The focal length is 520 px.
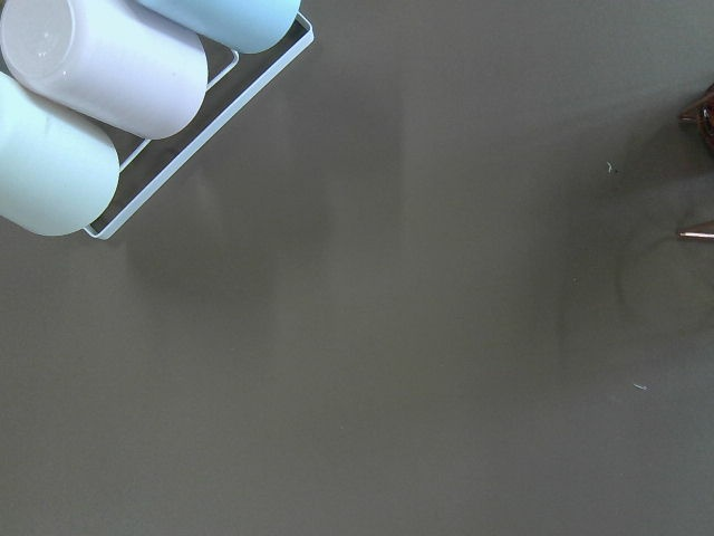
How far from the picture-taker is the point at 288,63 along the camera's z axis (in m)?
0.397

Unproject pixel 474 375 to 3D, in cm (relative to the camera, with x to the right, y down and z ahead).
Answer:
(8.5, 7.6, 37.9)

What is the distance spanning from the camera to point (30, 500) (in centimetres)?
37.7

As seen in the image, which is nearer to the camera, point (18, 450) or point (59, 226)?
point (59, 226)

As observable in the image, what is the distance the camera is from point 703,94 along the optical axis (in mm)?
389

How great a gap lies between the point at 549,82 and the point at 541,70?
0.010 m

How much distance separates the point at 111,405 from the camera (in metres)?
0.381

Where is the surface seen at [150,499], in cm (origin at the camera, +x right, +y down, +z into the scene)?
(-15.1, 16.6, 37.6)

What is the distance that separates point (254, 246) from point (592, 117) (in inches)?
10.70

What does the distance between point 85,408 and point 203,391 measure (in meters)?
0.088

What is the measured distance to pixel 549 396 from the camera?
377mm

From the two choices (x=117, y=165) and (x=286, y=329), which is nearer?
(x=117, y=165)

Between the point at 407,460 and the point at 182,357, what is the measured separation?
7.12 inches

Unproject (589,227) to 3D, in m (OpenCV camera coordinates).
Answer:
(0.172, -0.032, 0.385)

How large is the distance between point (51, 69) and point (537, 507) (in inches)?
15.77

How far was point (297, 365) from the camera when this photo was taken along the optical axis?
38.1 cm

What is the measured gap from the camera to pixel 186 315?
1.263 ft

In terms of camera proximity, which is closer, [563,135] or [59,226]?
[59,226]

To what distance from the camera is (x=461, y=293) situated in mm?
383

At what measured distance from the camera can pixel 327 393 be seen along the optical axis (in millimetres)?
379

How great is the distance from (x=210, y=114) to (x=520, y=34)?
0.244 metres
